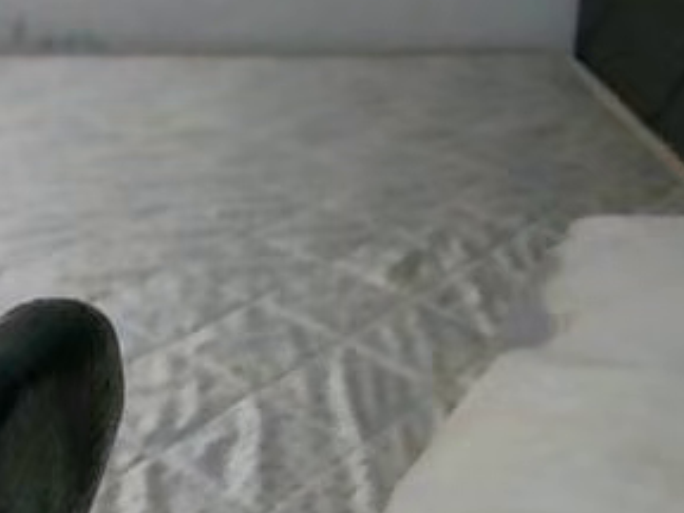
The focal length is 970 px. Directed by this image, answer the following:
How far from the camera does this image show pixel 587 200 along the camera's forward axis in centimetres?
101.1

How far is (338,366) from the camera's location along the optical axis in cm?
75.2

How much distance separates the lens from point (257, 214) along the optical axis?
96.4cm

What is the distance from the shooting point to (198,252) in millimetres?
895

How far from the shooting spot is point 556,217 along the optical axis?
0.977m

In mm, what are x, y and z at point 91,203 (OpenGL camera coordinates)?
(-251, 53, -978)

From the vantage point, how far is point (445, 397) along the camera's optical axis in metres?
0.724

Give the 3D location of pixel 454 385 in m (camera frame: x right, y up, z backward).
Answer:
(0.086, -0.099, -0.736)

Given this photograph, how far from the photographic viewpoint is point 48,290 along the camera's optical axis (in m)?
0.834

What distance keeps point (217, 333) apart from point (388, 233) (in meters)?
0.227

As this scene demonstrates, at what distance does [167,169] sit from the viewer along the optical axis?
1051 mm

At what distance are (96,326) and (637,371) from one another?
43.1 cm

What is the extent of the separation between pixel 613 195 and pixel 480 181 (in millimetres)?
141

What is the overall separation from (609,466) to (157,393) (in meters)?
0.387

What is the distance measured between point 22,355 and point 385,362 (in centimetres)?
68.5

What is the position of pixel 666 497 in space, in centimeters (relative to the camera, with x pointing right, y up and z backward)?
(13.7, -10.2, -40.2)

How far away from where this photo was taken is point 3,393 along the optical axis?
0.075 meters

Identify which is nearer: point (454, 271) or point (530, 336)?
point (530, 336)

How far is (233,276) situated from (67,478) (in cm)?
77.8
